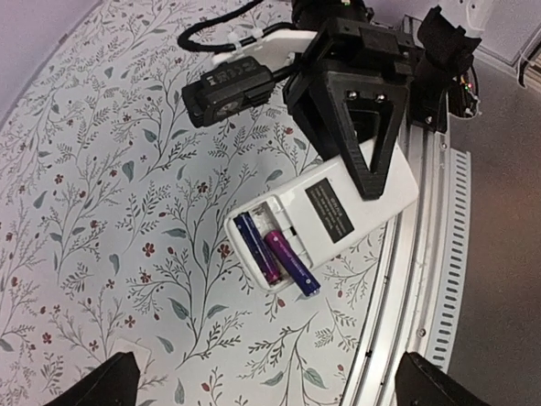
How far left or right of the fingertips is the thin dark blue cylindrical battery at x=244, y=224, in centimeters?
About 1.2 cm left, I think.
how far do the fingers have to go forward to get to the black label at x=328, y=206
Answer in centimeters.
Roughly 10.7 cm.
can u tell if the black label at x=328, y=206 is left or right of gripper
Right, as far as I can tell.
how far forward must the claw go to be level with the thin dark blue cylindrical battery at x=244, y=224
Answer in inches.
Around 3.7 in to go.
